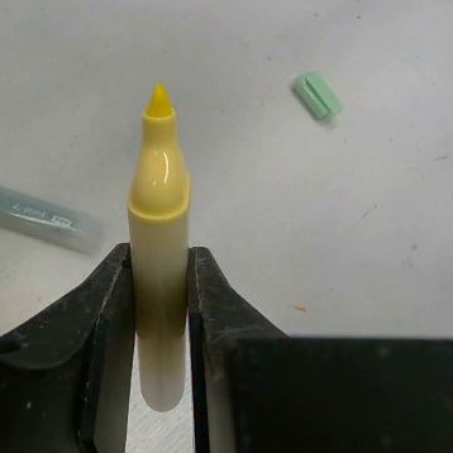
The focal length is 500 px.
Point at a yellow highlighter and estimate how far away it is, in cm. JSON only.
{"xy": [161, 184], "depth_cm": 10.6}
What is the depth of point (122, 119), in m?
0.374
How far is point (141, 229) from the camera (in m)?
0.112
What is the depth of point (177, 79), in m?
0.401
